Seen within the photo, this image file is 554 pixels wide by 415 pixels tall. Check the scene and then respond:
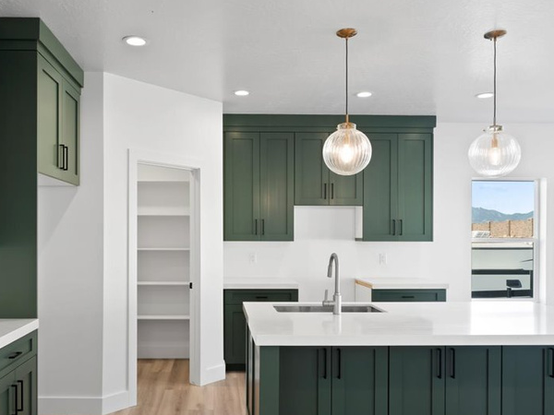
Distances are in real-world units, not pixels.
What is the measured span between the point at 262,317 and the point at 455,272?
3.65m

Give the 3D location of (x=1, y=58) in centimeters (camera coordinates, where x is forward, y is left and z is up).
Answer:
(298, 158, 85)

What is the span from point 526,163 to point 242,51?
4013mm

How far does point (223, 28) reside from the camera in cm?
323

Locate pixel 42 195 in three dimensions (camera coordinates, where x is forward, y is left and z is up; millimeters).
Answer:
(3842, 1753, 86)

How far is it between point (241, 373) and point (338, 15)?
3.56 m

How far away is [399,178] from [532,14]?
2.76 m

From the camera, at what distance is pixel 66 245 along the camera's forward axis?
3861mm

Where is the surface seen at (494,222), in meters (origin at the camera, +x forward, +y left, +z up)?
(6.27, -2.46, -0.18)

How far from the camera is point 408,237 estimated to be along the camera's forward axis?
5771 millimetres

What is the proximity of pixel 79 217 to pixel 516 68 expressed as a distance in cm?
345

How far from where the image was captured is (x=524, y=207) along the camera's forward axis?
6.30 meters

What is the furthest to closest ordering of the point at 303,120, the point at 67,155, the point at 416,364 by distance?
the point at 303,120 > the point at 67,155 > the point at 416,364

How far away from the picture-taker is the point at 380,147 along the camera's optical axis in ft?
18.9

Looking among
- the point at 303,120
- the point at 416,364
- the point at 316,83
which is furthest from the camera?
the point at 303,120

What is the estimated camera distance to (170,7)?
2914 millimetres

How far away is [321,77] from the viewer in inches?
171

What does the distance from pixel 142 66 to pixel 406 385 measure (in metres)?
2.82

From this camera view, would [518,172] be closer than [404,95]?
No

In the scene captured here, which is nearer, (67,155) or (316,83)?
(67,155)

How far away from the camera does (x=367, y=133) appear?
5.73 metres

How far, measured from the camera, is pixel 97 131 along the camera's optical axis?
396cm

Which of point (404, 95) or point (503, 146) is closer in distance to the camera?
point (503, 146)
